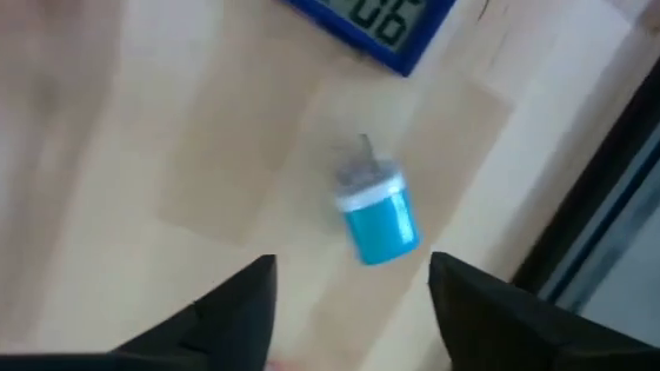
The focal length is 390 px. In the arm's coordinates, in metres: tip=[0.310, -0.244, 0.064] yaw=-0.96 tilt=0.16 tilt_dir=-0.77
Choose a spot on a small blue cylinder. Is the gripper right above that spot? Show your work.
Small blue cylinder: at (377, 220)
Spot straight below the gripper: (320, 193)
Error right in the image ~ 0.020 m
Error up in the image ~ -0.004 m
Image right, in the arm's axes = (cos(yaw), sin(yaw)) = (cos(-0.96), sin(-0.96)) = (0.574, -0.819)
Image up, in the arm's axes = (-sin(yaw), cos(yaw)) = (0.819, 0.574)
Move = error right * image right + error up * image up = 0.020 * (0.574, -0.819) + (-0.004) * (0.819, 0.574) = (0.008, -0.019) m
Target = tip + move = (0.310, -0.244) + (0.008, -0.019) = (0.318, -0.263) m
Distance to move = sqrt(0.008**2 + (-0.019)**2) = 0.021 m
Lined up (within 0.02 m)? 0.021 >= 0.02, so no
